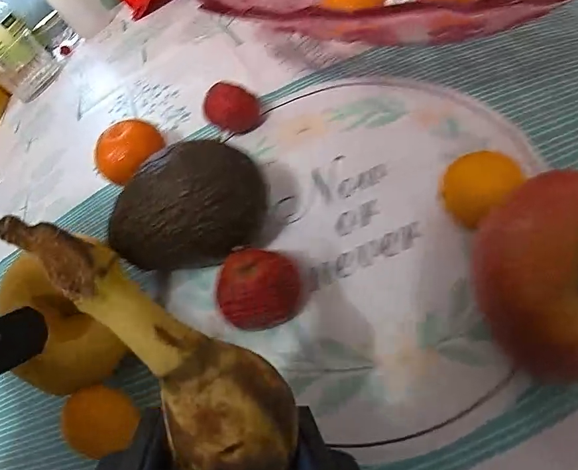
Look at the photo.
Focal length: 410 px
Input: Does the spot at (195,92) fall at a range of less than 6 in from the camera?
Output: Nope.
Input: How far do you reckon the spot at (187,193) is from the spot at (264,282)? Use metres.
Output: Approx. 0.048 m.
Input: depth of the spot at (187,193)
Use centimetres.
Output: Approx. 15.7 cm.
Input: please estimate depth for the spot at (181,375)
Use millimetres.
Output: Approx. 86 mm.
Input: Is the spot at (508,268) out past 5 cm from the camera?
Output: Yep.
